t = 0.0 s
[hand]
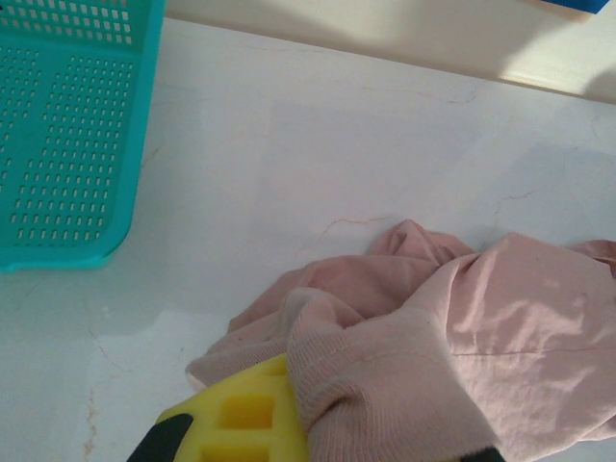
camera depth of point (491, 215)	18.8 in
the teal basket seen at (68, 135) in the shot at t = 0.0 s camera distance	15.3 in
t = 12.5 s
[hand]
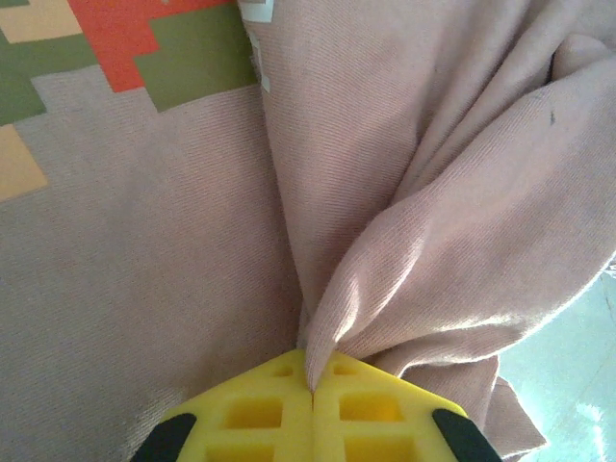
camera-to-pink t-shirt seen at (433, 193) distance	3.5 in
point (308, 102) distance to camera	3.5 in
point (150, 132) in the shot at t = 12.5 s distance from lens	3.4 in
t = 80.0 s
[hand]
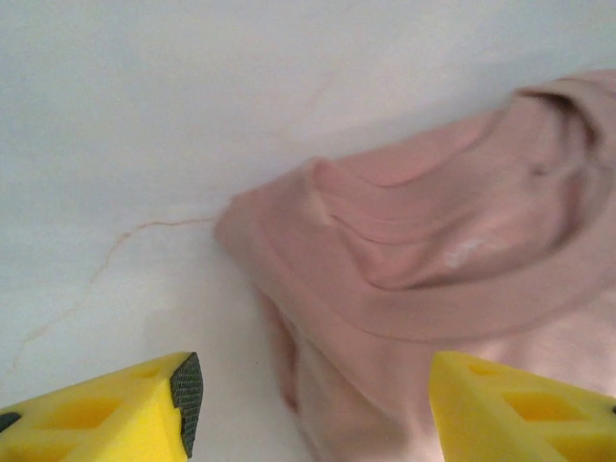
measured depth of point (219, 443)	6.2 in
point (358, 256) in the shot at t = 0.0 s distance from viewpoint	15.4 in
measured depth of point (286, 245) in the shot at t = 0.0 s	15.5 in
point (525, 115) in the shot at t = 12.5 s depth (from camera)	3.8 in
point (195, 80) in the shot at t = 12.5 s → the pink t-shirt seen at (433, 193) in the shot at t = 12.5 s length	2.5 in
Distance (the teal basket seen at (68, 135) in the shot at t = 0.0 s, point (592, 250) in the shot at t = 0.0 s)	24.7 in
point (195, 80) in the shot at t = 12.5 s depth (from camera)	3.6 in
